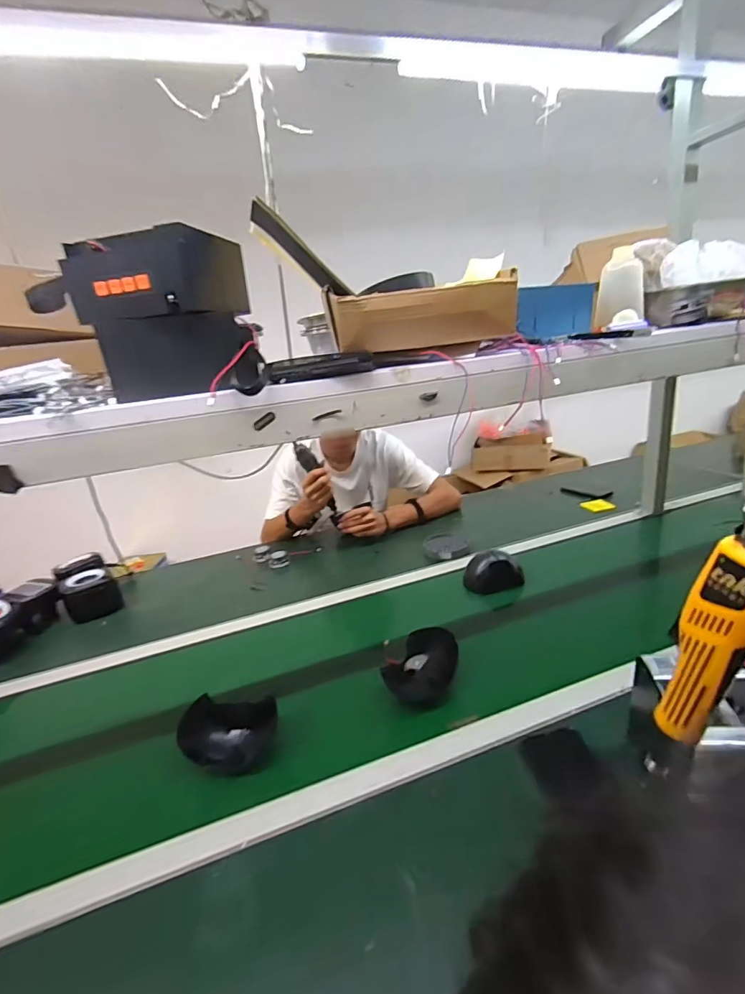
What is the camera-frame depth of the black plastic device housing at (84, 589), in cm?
111.1
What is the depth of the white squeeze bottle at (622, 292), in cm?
69.2
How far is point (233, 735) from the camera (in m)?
0.596
